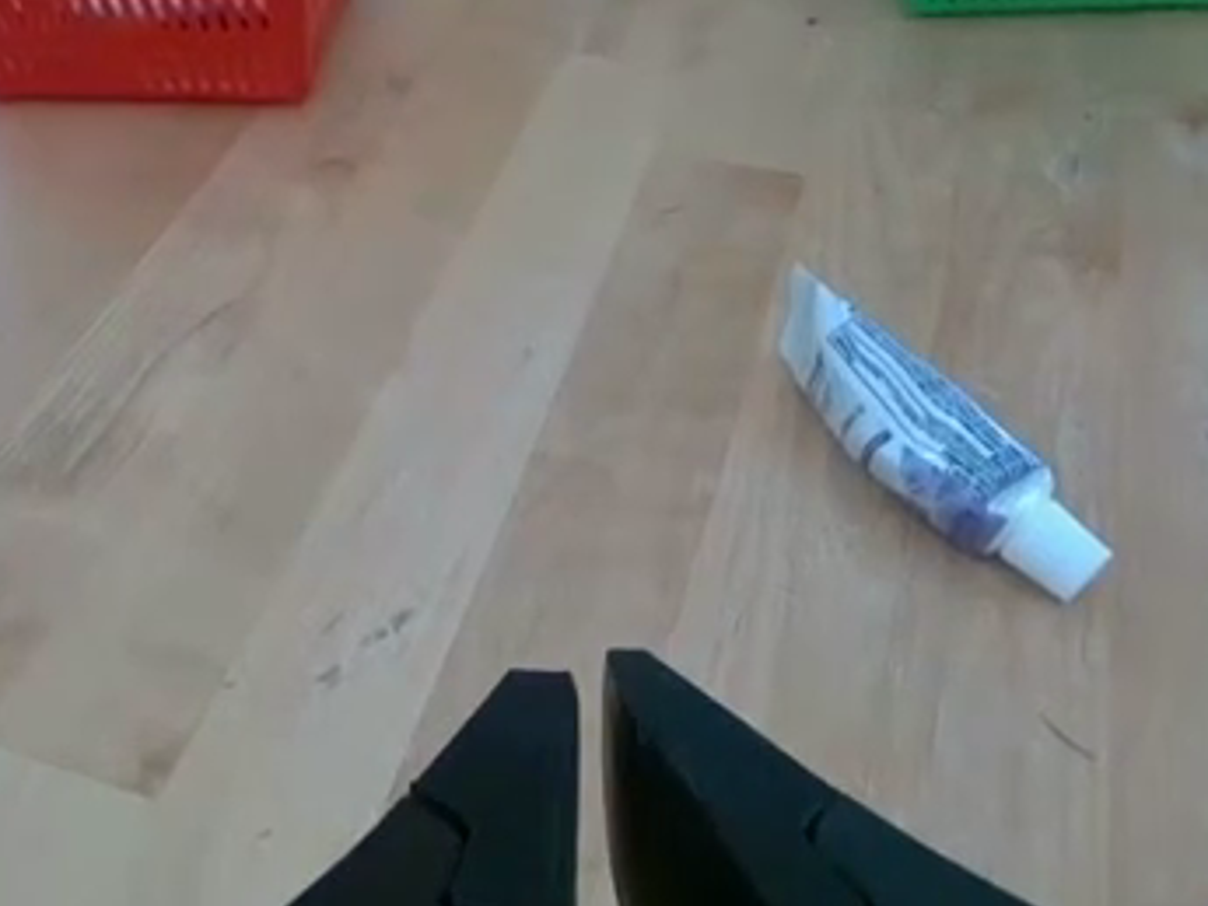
What length does the white tube at [940, 456] have?
A) 17.7 centimeters B) 9.4 centimeters
B
What depth would a depth sensor at the camera report for the white tube at [940, 456]?
A) 51.5 centimeters B) 25.9 centimeters C) 102.2 centimeters
B
